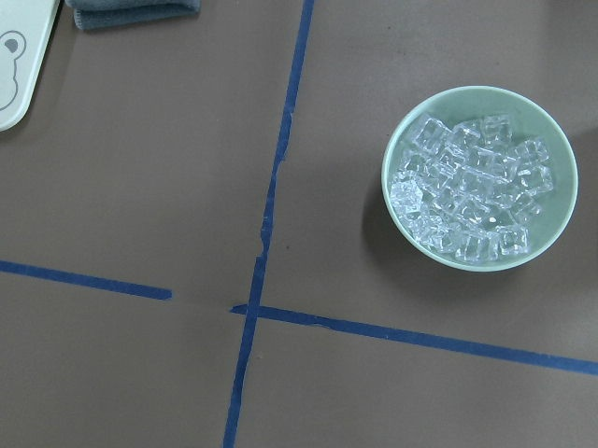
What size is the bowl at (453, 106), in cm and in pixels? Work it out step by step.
Real size ~ 13.8 cm
Opposite edges: (381, 178), (576, 178)
Apparent size = 576 - 381 = 195 px
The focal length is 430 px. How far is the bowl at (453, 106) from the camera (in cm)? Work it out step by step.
Depth = focal length * real size / apparent size = 430 * 13.8 / 195 = 30.4 cm
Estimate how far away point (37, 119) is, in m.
0.408
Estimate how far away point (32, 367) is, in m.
0.377
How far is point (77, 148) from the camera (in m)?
0.400
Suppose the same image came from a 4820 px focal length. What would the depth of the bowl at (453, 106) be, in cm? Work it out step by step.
Depth = focal length * real size / apparent size = 4820 * 13.8 / 195 = 341.1 cm
